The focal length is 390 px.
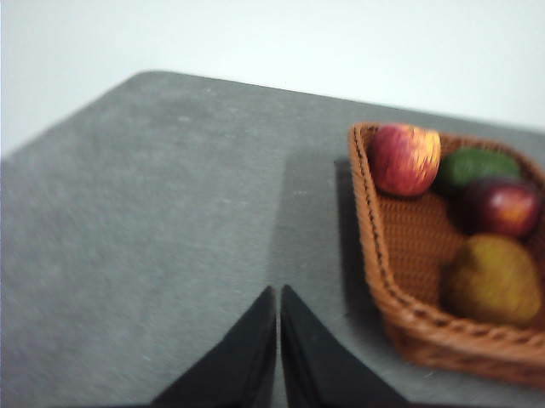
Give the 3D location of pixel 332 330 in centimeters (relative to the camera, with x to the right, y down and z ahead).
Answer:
(3.6, 8.4, 25.9)

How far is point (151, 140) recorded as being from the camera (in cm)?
45.3

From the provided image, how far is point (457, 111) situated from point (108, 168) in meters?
0.607

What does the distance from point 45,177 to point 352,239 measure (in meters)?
0.286

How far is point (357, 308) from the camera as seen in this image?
27.8 cm

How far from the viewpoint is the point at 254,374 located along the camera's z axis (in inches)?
3.21

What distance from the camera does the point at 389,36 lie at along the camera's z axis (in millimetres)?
646

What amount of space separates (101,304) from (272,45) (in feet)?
1.781

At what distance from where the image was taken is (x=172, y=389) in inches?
2.81

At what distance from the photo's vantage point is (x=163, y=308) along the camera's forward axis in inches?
9.98

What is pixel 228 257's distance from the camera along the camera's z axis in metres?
0.303

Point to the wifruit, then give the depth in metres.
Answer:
(496,281), 0.249 metres

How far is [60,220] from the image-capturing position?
310 mm

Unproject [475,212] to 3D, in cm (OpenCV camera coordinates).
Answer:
(17.3, 0.7, 34.2)

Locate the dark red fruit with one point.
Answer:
[504, 206]

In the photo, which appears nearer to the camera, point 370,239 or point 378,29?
point 370,239

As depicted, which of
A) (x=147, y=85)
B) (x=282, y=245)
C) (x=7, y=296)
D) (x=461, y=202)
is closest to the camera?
(x=7, y=296)

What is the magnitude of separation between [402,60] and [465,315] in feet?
1.722

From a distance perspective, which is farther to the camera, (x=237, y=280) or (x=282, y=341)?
(x=237, y=280)
